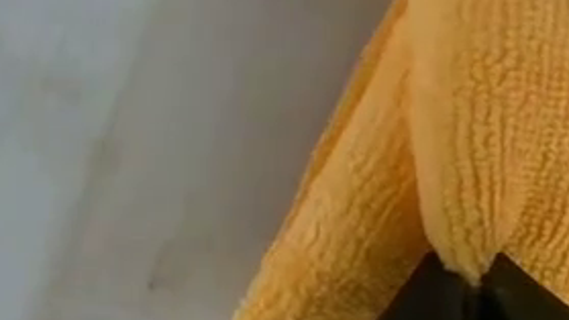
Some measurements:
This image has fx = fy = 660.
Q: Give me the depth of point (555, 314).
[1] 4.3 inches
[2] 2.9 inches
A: 2
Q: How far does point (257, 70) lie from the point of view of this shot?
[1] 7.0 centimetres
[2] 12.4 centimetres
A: 2
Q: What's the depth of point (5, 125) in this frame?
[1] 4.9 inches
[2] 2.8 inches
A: 1
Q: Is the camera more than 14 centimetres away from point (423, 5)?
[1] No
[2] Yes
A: 1
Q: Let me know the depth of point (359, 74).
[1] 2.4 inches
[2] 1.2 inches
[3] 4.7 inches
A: 3
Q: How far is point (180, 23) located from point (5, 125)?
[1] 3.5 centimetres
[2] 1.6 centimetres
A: 1
